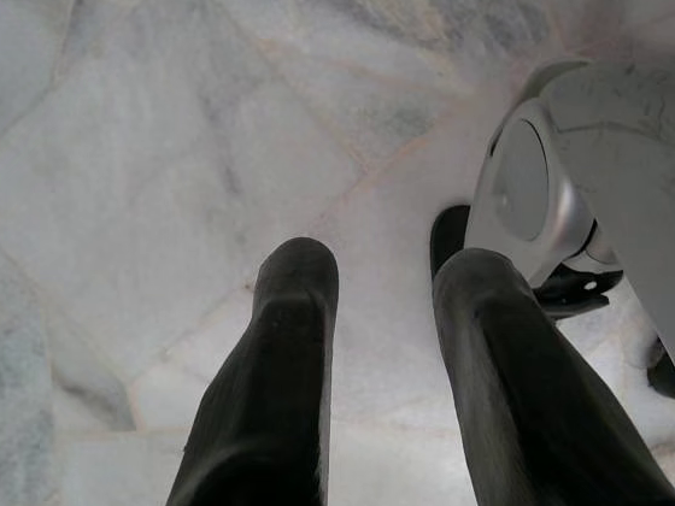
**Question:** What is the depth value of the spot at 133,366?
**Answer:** The spot at 133,366 sits about 0.610 meters away.

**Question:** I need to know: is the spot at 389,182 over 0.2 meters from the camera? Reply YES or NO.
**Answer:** YES.

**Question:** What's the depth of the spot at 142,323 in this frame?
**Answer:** Close to 0.605 meters.

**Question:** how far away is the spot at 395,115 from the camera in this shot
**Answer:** The camera is 0.550 meters from the spot at 395,115.

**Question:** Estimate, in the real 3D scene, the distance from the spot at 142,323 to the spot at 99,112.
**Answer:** roughly 0.256 meters

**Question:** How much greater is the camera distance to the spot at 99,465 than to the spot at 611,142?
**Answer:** Something like 0.457 meters.

